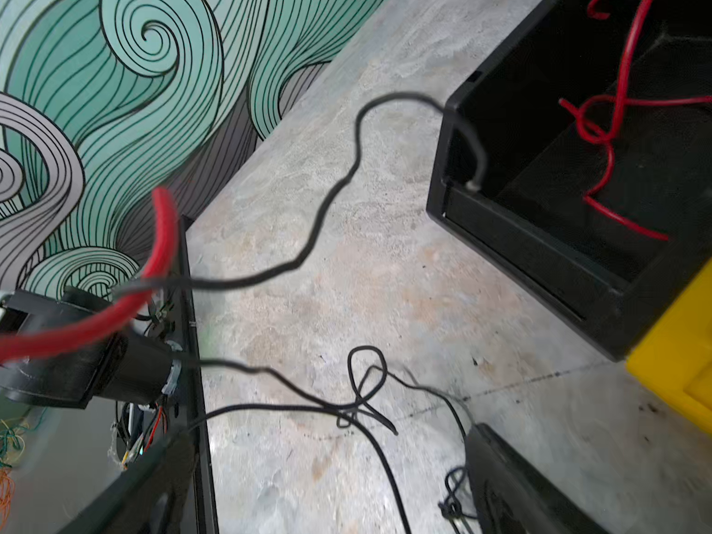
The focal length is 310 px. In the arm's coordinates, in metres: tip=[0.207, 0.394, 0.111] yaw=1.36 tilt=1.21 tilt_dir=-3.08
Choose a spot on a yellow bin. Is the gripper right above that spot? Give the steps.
Yellow bin: pixel (693, 360)
Where the gripper would land: (440, 473)
Offset right in the image ≈ 0.101 m
Offset up in the image ≈ 0.019 m
Image right, in the arm's axes = (cos(yaw), sin(yaw)) = (cos(1.36), sin(1.36)) = (0.209, 0.978)
Image up, in the arm's axes = (-sin(yaw), cos(yaw)) = (-0.978, 0.209)
Move = offset right * image right + offset up * image up = 0.101 * (0.209, 0.978) + 0.019 * (-0.978, 0.209) = (0.003, 0.103) m
New position = tip + move = (0.207, 0.394) + (0.003, 0.103) = (0.210, 0.497) m
Distance to move = sqrt(0.003^2 + 0.103^2) = 0.103 m
Lined up (within 0.02 m)? 0.103 >= 0.02, so no
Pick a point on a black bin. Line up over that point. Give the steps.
Black bin: pixel (607, 275)
Where the gripper would land: (440, 473)
Offset right in the image ≈ 0.094 m
Offset up in the image ≈ 0.052 m
Image right, in the arm's axes = (cos(yaw), sin(yaw)) = (cos(1.36), sin(1.36)) = (0.209, 0.978)
Image up, in the arm's axes = (-sin(yaw), cos(yaw)) = (-0.978, 0.209)
Move = offset right * image right + offset up * image up = 0.094 * (0.209, 0.978) + 0.052 * (-0.978, 0.209) = (-0.031, 0.103) m
New position = tip + move = (0.207, 0.394) + (-0.031, 0.103) = (0.176, 0.497) m
Distance to move = sqrt((-0.031)^2 + 0.103^2) = 0.108 m
Lined up before moving (within 0.02 m)? 0.108 >= 0.02, so no
